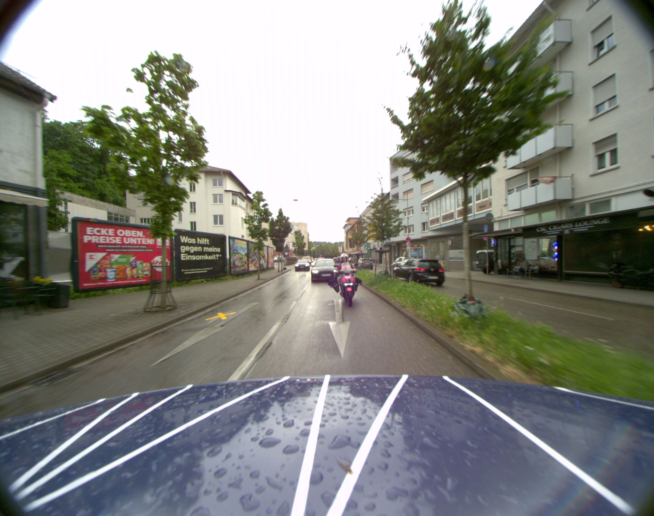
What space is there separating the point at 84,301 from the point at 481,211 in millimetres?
26290

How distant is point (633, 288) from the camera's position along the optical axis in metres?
9.63

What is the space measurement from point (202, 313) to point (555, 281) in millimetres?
18330

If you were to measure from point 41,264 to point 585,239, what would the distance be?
2335cm

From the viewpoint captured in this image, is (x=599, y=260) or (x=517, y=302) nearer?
(x=517, y=302)

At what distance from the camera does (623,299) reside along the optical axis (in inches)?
341

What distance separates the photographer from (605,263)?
11085 millimetres

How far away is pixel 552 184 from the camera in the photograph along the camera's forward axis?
1221 centimetres

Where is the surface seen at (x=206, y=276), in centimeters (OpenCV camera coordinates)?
(-747, 100, 1406)

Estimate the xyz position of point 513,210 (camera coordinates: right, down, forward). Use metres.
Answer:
(12.03, -3.29, 14.91)

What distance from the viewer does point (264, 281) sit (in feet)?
55.8

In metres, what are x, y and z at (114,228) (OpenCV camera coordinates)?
(-9.00, -1.36, 9.67)

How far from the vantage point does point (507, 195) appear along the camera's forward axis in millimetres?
16736

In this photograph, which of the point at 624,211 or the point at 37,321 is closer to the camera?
the point at 37,321

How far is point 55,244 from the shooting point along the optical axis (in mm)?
8019

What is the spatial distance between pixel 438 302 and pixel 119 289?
1239 cm

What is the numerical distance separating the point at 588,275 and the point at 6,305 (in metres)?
23.5

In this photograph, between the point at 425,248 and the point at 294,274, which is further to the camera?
the point at 425,248

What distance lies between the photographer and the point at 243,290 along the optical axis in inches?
476

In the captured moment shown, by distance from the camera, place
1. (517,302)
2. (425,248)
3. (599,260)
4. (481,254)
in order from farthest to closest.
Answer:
(425,248) > (481,254) > (599,260) > (517,302)

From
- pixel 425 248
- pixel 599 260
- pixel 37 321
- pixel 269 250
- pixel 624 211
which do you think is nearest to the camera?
pixel 37 321

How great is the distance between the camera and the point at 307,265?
94.8 feet

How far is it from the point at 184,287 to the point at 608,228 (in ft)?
64.2
